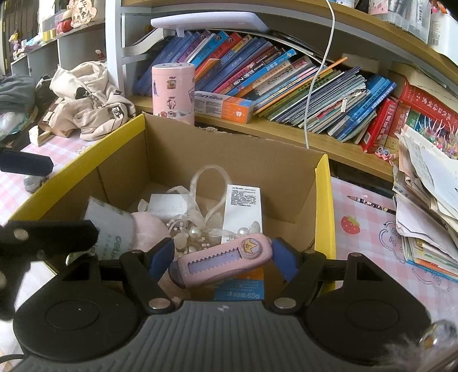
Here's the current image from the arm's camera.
Relative to the pink utility knife at (218, 262), the pink cylinder at (172, 79) in camera depth is farther.
Along the image's vertical axis, the pink cylinder at (172, 79) is displaced from the pink utility knife at (218, 262) in this direction: up.
